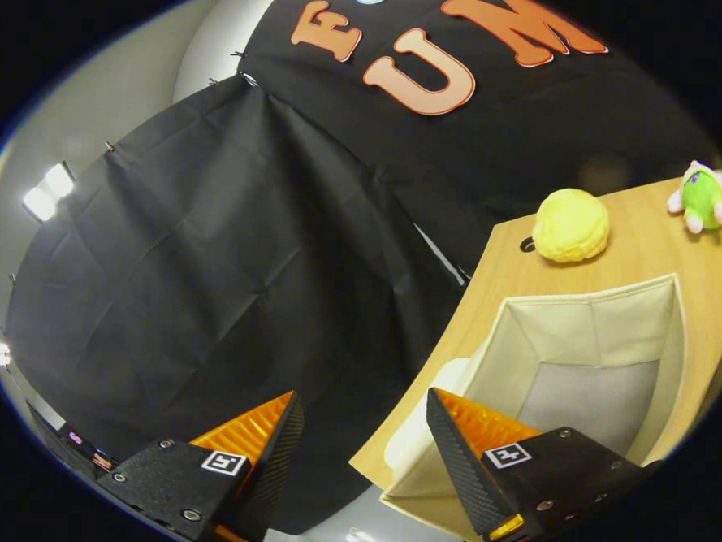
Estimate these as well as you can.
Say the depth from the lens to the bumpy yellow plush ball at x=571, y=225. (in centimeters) 34.2 centimeters
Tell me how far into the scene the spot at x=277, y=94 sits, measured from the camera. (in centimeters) 83.9 centimeters
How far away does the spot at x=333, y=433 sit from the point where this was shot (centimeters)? 73.6 centimeters
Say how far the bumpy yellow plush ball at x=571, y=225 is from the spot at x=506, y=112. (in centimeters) 40.1 centimeters
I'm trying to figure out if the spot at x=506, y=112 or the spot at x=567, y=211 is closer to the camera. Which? the spot at x=567, y=211
